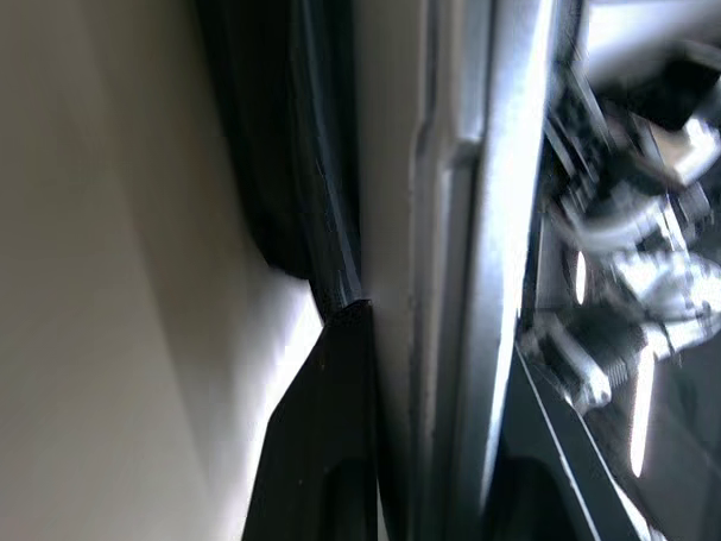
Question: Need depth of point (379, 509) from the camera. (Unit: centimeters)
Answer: Maybe 7.1 cm.

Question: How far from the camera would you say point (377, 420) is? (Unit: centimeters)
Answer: Depth: 7.1 cm.

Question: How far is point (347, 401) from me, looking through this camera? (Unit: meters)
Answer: Point (347, 401) sits about 0.064 m away.

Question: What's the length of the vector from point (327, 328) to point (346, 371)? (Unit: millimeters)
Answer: About 12 mm.

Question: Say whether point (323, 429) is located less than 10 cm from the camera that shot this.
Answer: yes

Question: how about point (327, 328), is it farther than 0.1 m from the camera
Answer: no

